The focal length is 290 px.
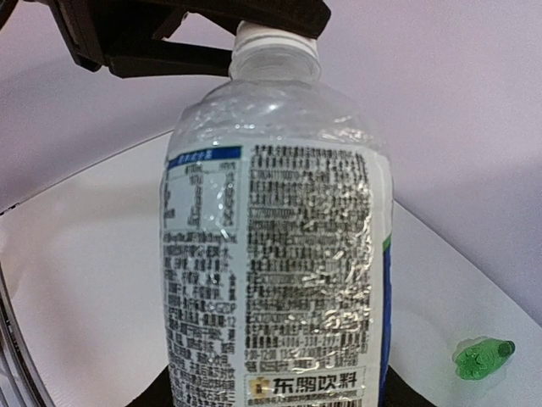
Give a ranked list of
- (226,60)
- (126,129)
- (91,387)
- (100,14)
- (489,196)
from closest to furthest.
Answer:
(100,14), (226,60), (91,387), (489,196), (126,129)

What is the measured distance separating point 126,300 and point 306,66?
386 mm

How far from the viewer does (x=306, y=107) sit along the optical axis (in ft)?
0.21

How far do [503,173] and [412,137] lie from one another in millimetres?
195

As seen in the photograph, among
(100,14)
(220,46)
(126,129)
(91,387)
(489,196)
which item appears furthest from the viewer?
(220,46)

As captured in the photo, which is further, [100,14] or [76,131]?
[76,131]

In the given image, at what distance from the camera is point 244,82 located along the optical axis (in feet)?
0.23

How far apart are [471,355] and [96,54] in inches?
20.66

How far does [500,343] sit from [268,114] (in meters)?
0.54

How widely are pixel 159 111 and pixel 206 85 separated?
14.3 centimetres

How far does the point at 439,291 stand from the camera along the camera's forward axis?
0.45 metres

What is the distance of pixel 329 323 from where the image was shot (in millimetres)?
54

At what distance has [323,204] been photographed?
5.8 cm

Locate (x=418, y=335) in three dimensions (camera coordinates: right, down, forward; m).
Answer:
(0.234, 0.212, 0.388)

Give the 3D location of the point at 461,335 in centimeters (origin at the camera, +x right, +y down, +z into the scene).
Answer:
(33.1, 23.2, 39.3)

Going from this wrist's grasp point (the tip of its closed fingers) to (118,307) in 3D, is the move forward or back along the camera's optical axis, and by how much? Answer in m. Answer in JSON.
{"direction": "forward", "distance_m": 0.249}

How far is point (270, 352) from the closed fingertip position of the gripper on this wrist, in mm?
48

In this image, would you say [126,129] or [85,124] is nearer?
[85,124]

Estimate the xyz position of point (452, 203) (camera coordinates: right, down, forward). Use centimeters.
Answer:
(36.5, 0.3, 50.9)

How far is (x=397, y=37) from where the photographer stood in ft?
1.44

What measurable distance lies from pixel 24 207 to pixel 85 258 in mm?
195

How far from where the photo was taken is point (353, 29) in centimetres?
48.9

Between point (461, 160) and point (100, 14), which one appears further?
point (461, 160)

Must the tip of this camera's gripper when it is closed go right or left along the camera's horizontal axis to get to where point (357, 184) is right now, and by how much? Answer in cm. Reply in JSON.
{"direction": "right", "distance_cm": 1.7}

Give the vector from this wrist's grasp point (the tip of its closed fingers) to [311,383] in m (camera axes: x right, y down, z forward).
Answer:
(0.007, -0.016, -0.042)

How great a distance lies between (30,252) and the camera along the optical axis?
0.35 meters

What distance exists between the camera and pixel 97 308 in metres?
0.33
